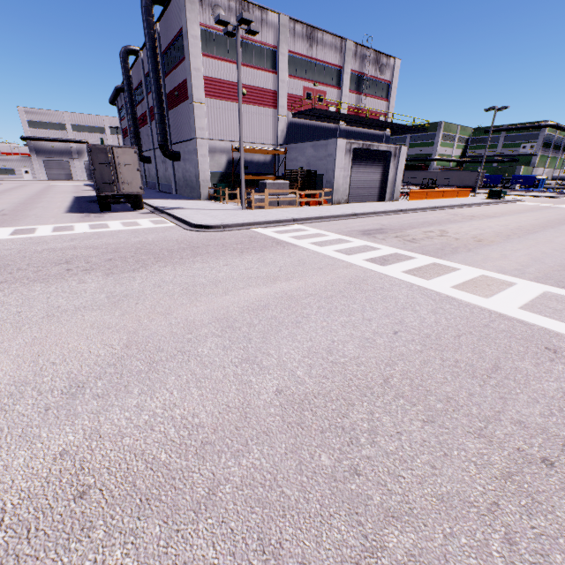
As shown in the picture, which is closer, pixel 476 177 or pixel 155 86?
pixel 155 86

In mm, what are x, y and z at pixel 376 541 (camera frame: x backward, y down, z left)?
(-2125, 1949, -707)

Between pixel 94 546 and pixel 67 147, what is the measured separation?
89880mm

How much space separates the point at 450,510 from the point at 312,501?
1.13 m

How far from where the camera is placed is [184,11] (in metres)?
20.2

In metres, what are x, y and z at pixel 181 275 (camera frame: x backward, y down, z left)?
(-7.48, -0.18, 2.68)

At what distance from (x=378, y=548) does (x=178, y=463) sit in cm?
180

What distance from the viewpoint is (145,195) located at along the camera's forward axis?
94.4ft

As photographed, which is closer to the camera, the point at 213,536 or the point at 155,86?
the point at 213,536

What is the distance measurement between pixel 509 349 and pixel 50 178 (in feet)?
299

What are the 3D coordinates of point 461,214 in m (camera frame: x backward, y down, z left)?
(-21.25, -5.15, -13.45)

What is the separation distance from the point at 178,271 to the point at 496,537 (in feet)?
24.8

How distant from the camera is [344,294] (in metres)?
6.52

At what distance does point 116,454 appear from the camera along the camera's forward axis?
2742 millimetres

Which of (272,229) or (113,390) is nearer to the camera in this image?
(113,390)

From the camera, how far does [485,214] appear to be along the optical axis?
21.0 m

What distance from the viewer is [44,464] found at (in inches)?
104

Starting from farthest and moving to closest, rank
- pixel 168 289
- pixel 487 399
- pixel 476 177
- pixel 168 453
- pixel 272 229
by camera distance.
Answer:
pixel 476 177, pixel 272 229, pixel 168 289, pixel 487 399, pixel 168 453

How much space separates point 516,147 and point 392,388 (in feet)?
309

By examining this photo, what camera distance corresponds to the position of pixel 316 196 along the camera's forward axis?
72.8 feet

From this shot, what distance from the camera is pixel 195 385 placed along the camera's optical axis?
3648 millimetres

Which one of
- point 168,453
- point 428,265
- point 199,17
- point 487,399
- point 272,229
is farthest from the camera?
point 199,17

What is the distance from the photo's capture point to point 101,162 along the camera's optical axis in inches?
664
